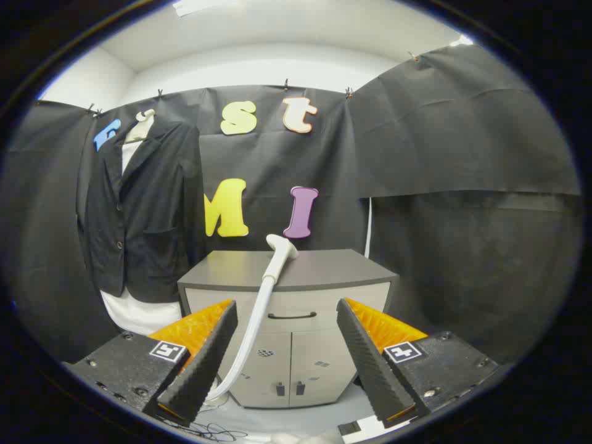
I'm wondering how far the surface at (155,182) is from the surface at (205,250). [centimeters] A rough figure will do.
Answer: 30 cm.
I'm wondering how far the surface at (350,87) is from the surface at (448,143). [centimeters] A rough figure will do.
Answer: 83 cm.
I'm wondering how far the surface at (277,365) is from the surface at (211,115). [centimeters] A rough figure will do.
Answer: 129 cm.
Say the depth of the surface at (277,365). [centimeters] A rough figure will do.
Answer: 43 cm.
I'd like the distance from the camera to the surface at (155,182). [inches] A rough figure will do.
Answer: 17 in.
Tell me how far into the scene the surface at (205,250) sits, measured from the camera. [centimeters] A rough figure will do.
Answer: 59 cm.
